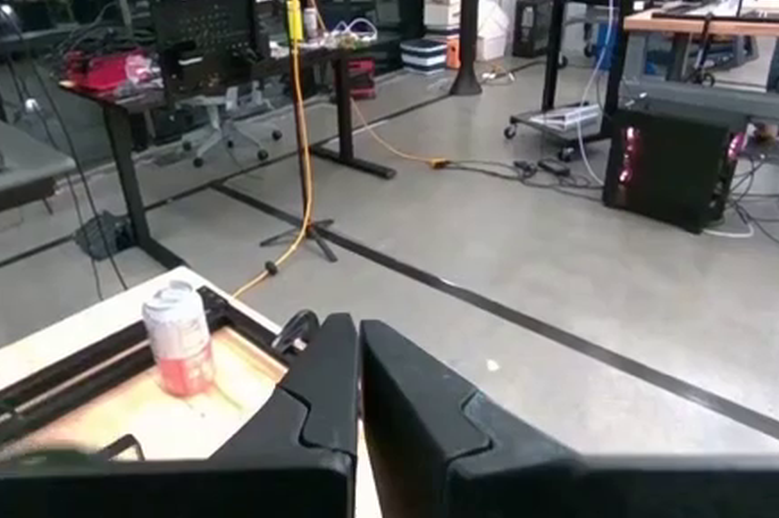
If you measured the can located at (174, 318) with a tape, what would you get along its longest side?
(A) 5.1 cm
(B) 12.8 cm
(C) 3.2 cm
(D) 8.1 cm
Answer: B
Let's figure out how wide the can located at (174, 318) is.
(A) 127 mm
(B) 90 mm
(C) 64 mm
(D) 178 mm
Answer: C
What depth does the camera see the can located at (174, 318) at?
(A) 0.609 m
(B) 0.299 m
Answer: A
